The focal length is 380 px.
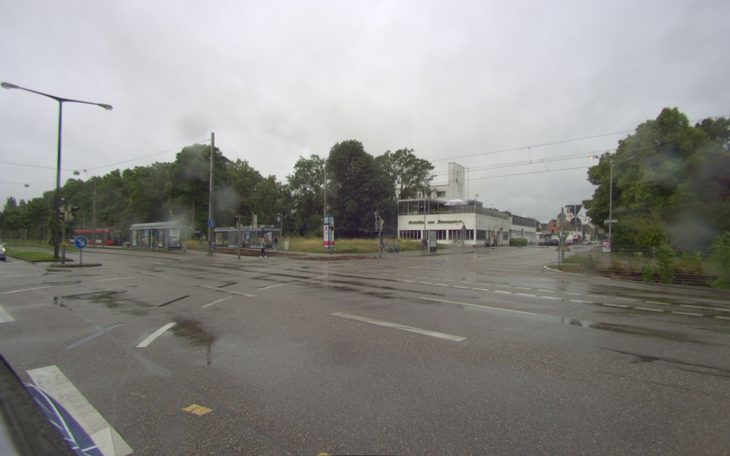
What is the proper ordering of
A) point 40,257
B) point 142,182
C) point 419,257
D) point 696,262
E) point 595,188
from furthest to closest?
point 142,182
point 595,188
point 419,257
point 40,257
point 696,262

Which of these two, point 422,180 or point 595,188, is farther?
point 422,180

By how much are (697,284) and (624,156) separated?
3840 centimetres

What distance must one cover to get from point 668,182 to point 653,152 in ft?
13.1

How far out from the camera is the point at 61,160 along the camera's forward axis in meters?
24.0

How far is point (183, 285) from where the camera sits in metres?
11.9

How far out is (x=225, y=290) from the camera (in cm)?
1066

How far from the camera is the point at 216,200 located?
73668 millimetres

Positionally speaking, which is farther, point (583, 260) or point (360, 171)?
point (360, 171)

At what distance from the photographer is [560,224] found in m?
23.6

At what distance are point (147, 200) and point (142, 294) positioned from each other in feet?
254

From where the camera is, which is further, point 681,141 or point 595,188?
point 595,188

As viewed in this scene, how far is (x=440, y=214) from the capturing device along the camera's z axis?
5884 centimetres

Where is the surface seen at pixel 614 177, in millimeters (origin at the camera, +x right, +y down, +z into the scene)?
(30326, -5698, 45066)

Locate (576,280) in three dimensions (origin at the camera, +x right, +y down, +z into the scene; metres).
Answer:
(8.68, 2.10, 15.16)

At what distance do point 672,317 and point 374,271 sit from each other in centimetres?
1172

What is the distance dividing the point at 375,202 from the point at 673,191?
126 ft

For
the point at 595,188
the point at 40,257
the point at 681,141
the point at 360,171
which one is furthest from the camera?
the point at 360,171

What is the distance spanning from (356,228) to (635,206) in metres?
38.5

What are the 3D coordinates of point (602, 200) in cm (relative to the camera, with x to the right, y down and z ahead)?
(3038, -313, 4748)

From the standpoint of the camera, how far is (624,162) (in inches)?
1787

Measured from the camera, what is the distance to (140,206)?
7743 centimetres

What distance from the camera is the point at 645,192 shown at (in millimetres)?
40924
